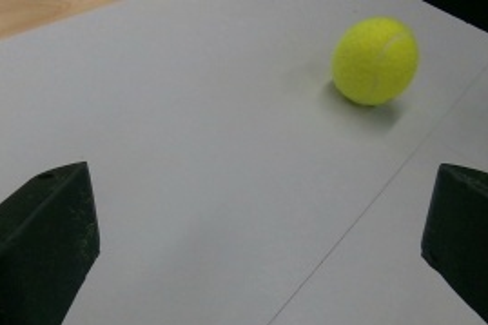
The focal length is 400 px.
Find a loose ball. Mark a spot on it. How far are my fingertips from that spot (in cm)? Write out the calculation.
Where the fingertips would meet: pixel (253, 201), depth ≈ 10.8 cm
Loose ball: pixel (374, 60), depth ≈ 29.2 cm
Forward = object depth - fingertip depth = 29.2 - 10.8 = 18.4 cm
Right of the fingertips ≈ 9.9 cm
Down from the fingertips ≈ -11.2 cm
Total distance = sqrt(forward^2 + right^2 + down^2) = sqrt(18.4^2 + 9.9^2 + (-11.2)^2) = 23.7 cm
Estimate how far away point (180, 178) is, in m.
0.254
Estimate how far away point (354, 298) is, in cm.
22.4
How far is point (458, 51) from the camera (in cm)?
43.2
